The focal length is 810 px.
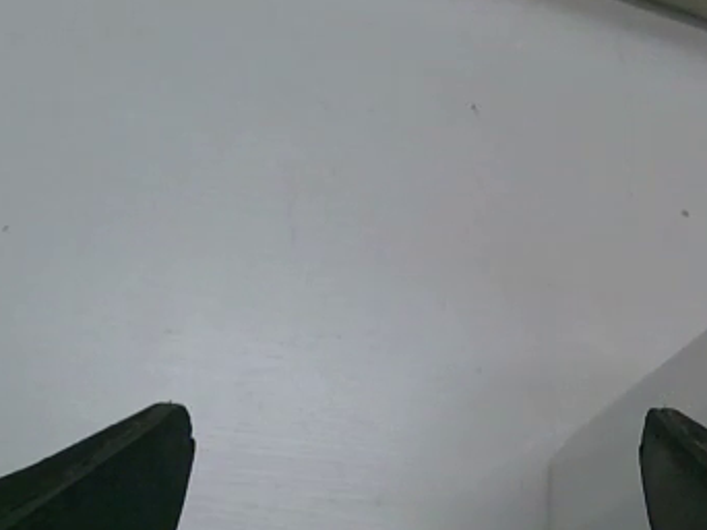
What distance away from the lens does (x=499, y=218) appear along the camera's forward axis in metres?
0.627

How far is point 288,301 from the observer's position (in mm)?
557

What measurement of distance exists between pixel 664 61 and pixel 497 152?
222mm

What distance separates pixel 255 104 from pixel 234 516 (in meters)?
0.294

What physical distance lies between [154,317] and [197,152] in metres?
0.126

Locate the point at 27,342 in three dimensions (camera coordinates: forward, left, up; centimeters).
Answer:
(50.5, 19.4, -4.7)

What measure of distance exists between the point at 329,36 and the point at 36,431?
1.191 ft

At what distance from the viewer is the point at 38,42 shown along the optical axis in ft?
1.929

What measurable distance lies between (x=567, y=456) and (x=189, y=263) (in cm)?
28.2

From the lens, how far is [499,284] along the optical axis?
0.604 m

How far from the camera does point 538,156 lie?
2.171ft

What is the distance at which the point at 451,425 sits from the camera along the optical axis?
0.550 metres

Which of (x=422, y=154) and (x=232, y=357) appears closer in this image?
(x=232, y=357)

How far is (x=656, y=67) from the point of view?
0.739m

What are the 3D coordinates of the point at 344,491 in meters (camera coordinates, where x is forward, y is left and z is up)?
(0.514, 0.006, -0.145)

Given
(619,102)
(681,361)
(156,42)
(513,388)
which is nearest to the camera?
(681,361)

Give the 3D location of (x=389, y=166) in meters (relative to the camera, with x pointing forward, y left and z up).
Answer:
(0.620, -0.028, 0.073)

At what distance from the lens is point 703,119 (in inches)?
28.73

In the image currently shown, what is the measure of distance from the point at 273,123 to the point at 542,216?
21.8 centimetres

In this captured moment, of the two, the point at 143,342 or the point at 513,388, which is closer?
the point at 143,342

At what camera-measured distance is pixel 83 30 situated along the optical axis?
0.601 metres

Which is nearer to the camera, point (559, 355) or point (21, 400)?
point (21, 400)

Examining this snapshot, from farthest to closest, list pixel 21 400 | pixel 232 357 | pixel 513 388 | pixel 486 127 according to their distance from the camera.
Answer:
pixel 486 127, pixel 513 388, pixel 232 357, pixel 21 400
